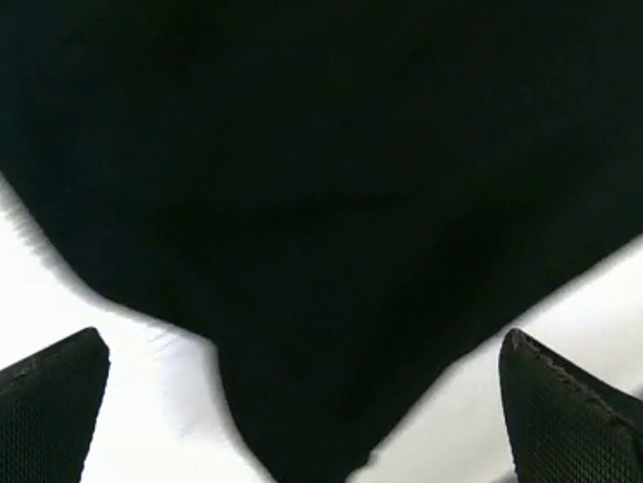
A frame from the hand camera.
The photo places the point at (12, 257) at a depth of 25.5 cm.
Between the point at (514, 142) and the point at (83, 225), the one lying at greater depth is the point at (514, 142).
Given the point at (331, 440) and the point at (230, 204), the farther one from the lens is the point at (331, 440).
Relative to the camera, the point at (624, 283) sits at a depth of 34.8 cm.
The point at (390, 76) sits 26.9 cm from the camera.
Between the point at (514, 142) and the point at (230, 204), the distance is 12.7 cm.
